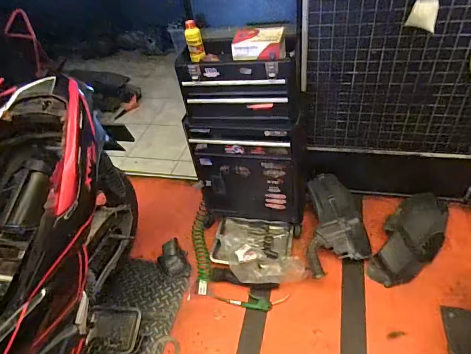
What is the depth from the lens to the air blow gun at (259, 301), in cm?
148.2
